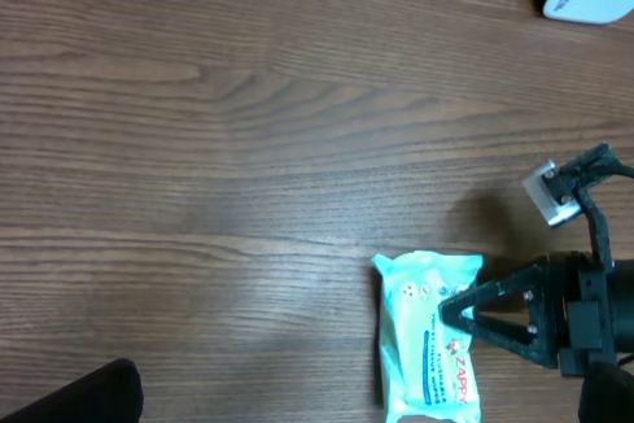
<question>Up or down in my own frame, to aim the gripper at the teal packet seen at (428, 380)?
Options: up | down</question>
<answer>down</answer>
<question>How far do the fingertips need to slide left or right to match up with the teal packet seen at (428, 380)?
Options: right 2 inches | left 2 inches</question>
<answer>right 2 inches</answer>
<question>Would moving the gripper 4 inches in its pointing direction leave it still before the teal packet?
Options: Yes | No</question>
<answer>Yes</answer>
